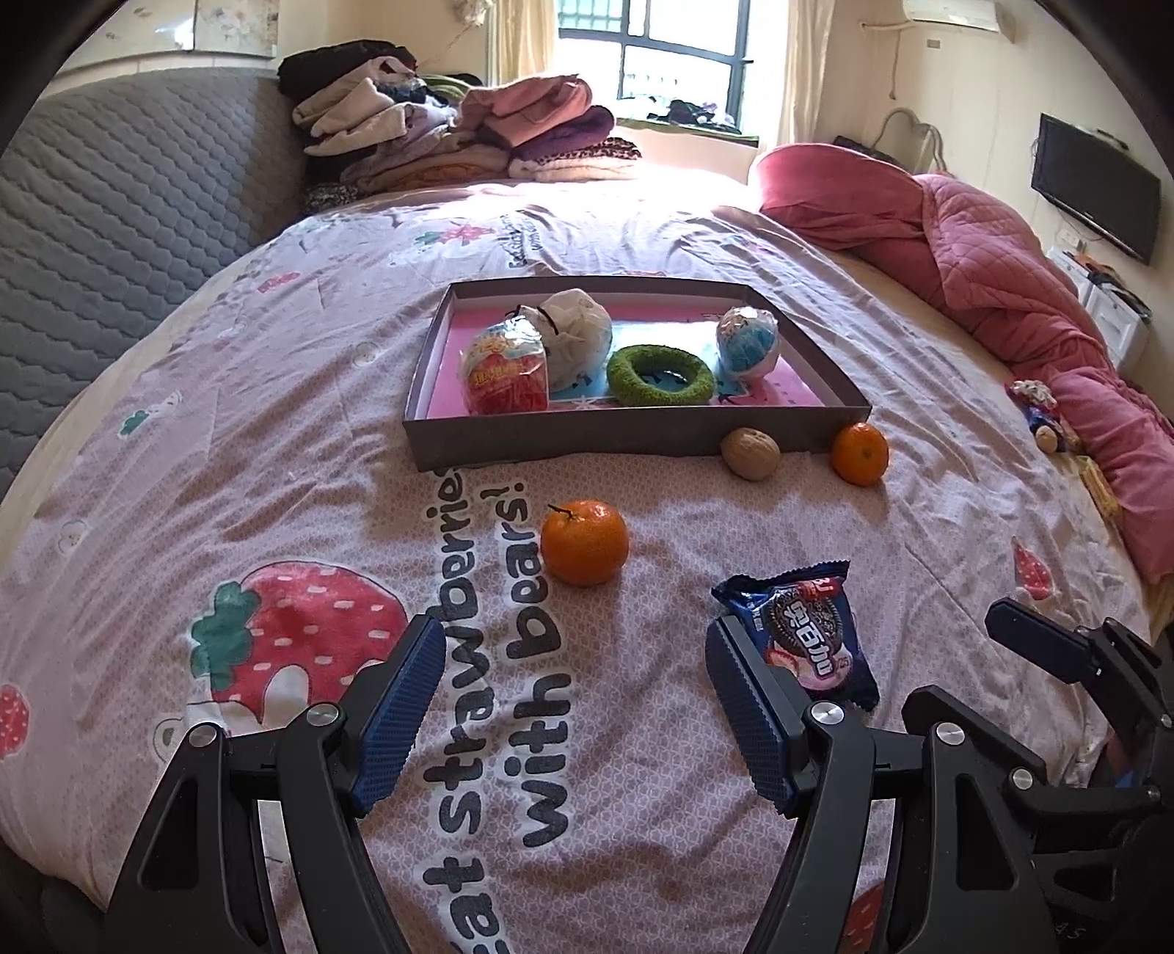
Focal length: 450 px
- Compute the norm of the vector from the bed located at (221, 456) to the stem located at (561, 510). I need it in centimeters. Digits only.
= 24.7
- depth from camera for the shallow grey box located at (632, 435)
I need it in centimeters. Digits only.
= 25.1
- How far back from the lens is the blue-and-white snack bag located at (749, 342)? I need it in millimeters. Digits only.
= 285
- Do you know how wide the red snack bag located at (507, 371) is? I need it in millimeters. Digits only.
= 48
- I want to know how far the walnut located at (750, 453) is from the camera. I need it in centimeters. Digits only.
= 23.6
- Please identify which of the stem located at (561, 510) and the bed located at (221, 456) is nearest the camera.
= stem
